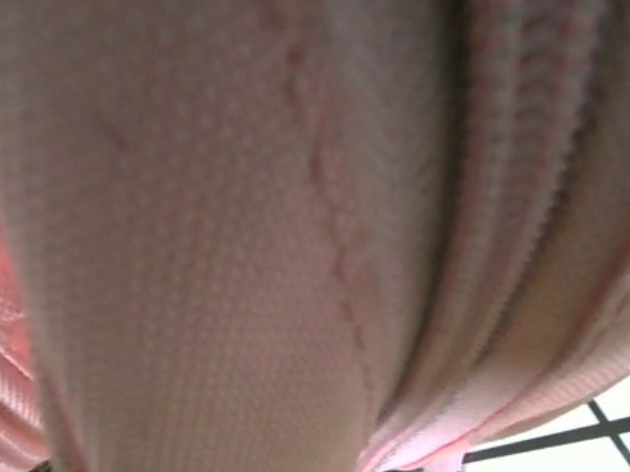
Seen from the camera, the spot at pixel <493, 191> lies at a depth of 60 millimeters.
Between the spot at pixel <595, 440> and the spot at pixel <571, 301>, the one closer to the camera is the spot at pixel <571, 301>.
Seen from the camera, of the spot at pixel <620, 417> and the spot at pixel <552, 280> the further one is the spot at pixel <620, 417>.
